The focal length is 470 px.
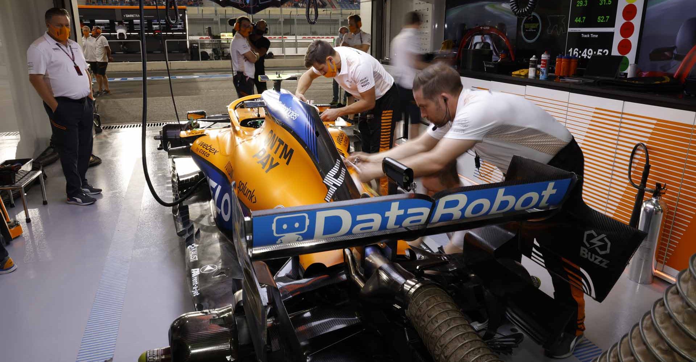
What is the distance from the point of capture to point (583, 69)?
5.33 m

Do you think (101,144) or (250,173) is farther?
(101,144)

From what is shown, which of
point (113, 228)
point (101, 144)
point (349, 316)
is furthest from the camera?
point (101, 144)

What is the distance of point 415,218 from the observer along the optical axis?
139 centimetres

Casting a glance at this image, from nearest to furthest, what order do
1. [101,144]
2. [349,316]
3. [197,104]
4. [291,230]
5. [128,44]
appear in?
[291,230], [349,316], [101,144], [197,104], [128,44]

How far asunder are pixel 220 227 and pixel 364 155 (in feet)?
4.28

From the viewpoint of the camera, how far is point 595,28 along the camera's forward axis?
516cm

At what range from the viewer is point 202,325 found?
5.29ft

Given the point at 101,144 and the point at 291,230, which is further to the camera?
the point at 101,144

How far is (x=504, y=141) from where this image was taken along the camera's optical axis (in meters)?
2.40

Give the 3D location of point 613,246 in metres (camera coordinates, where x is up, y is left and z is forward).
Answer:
(-0.22, -0.87, 1.54)

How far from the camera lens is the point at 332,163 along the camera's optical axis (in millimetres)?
2438

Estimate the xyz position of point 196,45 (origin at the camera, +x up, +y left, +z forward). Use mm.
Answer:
(6447, 7206, 22344)

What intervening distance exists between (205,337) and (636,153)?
3.44 metres

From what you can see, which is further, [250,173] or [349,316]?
[250,173]

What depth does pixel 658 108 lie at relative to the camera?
133 inches

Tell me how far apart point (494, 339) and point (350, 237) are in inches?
47.7

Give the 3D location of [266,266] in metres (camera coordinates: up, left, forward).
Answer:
(-0.26, 0.25, 1.42)

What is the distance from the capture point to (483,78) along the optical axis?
567 centimetres

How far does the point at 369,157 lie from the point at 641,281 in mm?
2240

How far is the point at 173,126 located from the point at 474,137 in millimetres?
3002

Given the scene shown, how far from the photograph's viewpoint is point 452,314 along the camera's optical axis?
4.16ft

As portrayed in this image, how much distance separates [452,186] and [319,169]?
3.35 ft
